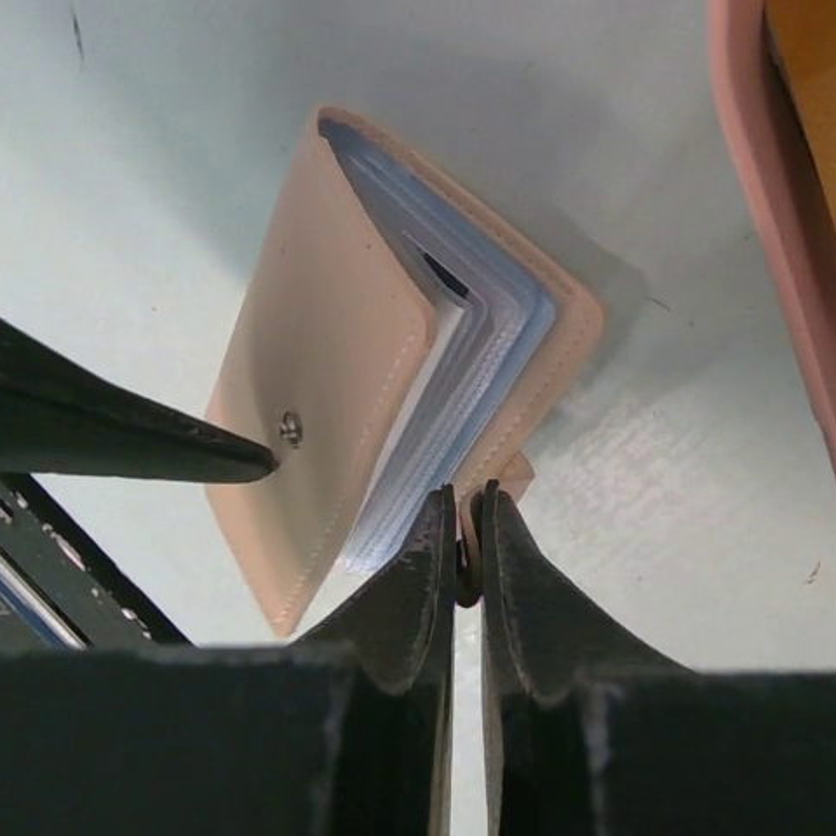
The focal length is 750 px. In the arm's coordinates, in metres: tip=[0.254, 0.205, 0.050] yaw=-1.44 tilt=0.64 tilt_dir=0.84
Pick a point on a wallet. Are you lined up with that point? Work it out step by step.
Wallet: pixel (418, 331)
Going straight down, the gripper lands at: (512, 458)
Gap right in the picture ≈ -0.006 m
Gap up in the picture ≈ 0.036 m
Picture right, in the arm's axes = (cos(yaw), sin(yaw)) = (cos(-1.44), sin(-1.44)) = (0.130, -0.991)
Picture up, in the arm's axes = (-sin(yaw), cos(yaw)) = (0.991, 0.130)
Move = gap right * picture right + gap up * picture up = -0.006 * (0.130, -0.991) + 0.036 * (0.991, 0.130) = (0.035, 0.011) m
New position = tip + move = (0.254, 0.205) + (0.035, 0.011) = (0.289, 0.216) m
Length of the move = sqrt(0.035^2 + 0.011^2) = 0.037 m
Lined up (within 0.02 m)? 0.037 >= 0.02, so no
